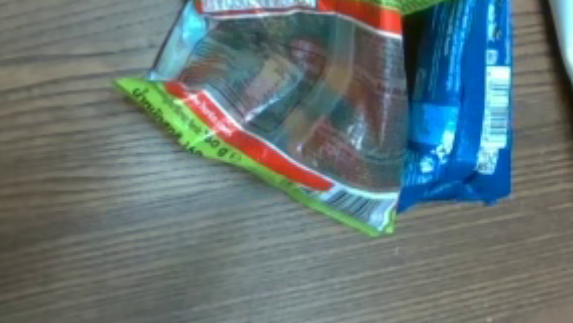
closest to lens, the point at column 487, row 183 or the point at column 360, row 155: The point at column 360, row 155.
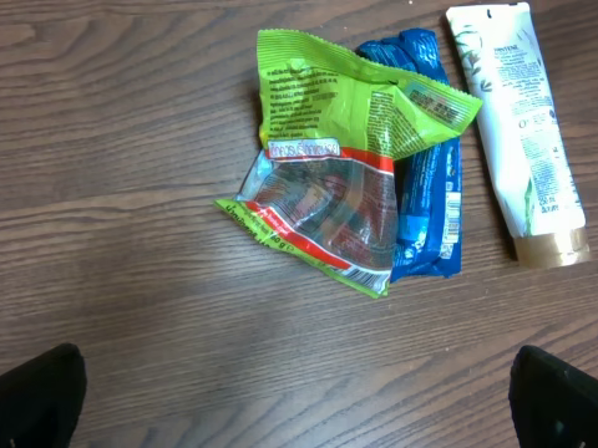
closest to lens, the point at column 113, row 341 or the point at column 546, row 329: The point at column 113, row 341.
